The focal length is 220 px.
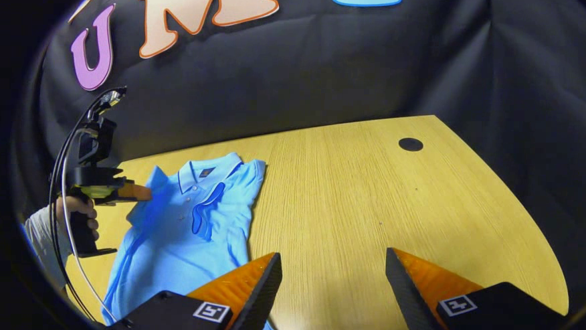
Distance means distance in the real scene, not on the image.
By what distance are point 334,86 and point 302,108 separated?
0.10 m

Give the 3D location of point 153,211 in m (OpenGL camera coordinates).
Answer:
(-0.310, -0.111, -0.384)

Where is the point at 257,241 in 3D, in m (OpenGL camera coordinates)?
(-0.054, -0.124, -0.289)

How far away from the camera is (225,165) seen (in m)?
0.46

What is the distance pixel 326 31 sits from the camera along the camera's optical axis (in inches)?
15.07

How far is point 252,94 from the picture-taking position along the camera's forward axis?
48.8 cm

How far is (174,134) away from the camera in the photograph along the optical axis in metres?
0.57

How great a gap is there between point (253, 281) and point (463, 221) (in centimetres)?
28.6

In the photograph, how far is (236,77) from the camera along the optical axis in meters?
0.46

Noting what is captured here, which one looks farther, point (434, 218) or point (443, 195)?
point (443, 195)

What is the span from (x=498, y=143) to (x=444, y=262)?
0.70 metres

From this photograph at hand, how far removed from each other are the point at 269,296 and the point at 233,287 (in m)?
0.02

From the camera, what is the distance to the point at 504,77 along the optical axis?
36.6 cm

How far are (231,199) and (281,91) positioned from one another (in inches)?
11.78

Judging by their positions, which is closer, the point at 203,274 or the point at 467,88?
the point at 203,274

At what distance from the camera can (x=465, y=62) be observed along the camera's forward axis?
0.39 metres

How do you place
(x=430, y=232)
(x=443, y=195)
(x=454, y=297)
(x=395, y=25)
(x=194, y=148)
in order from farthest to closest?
(x=194, y=148) > (x=395, y=25) > (x=443, y=195) > (x=430, y=232) > (x=454, y=297)

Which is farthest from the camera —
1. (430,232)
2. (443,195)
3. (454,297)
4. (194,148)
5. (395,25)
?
(194,148)

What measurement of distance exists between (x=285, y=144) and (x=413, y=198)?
0.31m

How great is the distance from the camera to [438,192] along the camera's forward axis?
277mm

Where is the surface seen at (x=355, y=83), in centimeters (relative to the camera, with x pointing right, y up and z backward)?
(14.2, 22.3, -46.2)

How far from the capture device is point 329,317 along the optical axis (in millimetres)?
176

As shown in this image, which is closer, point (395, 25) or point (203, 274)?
point (203, 274)
